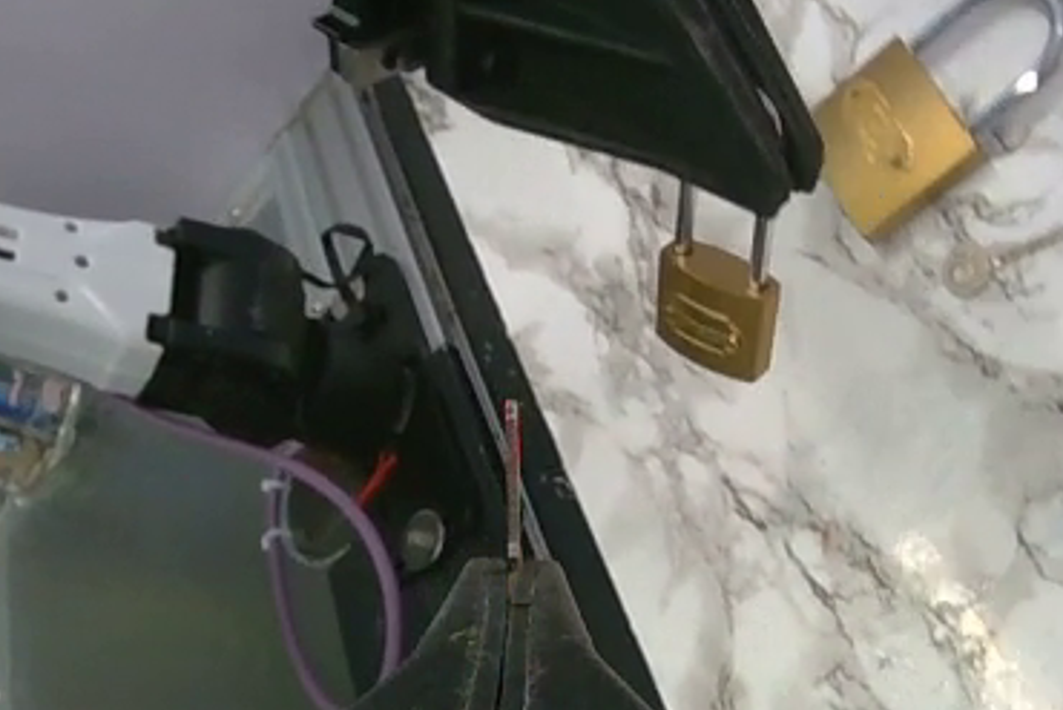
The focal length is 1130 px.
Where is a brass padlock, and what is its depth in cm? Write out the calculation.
Position in the image: (719, 300)
Edge pixels: (659, 275), (778, 292)
Span in pixels = sqrt((778 - 659)**2 + (292 - 275)**2) = 120 px
Physical span ~ 2.7 cm
Distance = focal length * physical span / span in pixels = 1130 * 2.7 / 120 = 25.4 cm
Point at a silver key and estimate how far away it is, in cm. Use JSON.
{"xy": [969, 271], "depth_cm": 39.1}
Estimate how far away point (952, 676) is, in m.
0.359
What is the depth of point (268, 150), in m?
0.800
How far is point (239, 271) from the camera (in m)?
0.507
